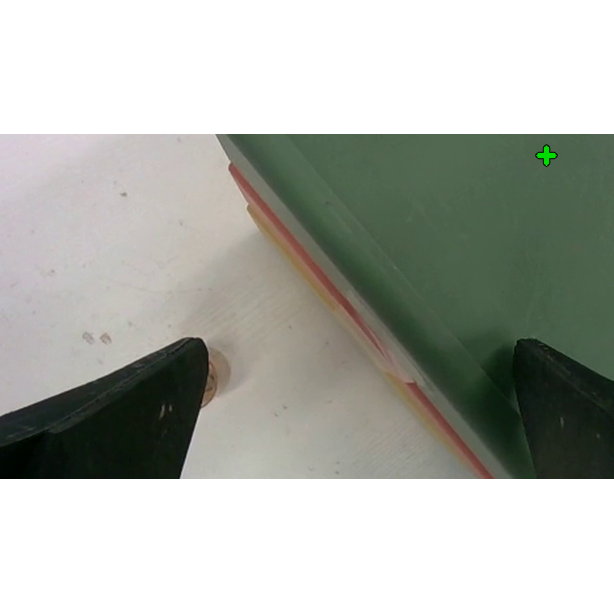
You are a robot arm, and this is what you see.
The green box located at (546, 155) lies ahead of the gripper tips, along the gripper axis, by 52 mm.
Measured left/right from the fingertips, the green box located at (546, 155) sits 58 mm right.
